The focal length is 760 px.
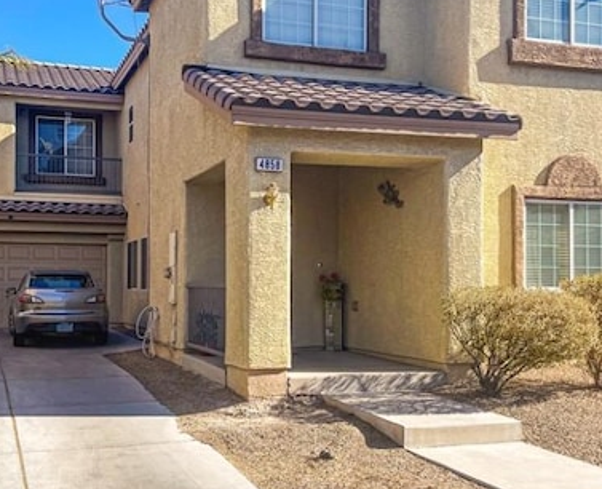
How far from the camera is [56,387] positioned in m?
10.1

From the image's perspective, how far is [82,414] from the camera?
28.1 ft

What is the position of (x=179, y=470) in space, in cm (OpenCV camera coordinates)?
(-108, 201, 666)

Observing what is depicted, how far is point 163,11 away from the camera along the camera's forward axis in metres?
13.8

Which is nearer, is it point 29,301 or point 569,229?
point 569,229

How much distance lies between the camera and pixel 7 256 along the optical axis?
1882 centimetres

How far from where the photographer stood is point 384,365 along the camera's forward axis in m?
11.0

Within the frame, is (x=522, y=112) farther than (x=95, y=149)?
No

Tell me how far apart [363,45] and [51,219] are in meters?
10.1

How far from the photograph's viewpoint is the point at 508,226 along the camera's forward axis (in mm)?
11789

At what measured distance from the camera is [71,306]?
581 inches

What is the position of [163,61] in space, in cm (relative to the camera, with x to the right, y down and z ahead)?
(-257, -342, 1410)

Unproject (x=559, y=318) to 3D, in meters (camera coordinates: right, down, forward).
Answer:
(2.95, 0.86, 9.13)

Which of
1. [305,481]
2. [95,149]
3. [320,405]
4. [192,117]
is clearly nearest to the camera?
[305,481]

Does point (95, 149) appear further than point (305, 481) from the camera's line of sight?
Yes

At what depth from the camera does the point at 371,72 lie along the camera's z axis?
12.2 metres

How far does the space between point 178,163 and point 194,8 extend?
8.60 ft

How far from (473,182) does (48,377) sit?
665 centimetres

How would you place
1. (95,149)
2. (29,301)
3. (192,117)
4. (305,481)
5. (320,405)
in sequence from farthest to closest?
(95,149) > (29,301) > (192,117) > (320,405) > (305,481)

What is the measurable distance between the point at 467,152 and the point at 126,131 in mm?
11202

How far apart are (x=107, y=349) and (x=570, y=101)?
9.33 m

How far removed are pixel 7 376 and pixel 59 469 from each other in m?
4.95

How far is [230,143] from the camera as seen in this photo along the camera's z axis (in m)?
9.97
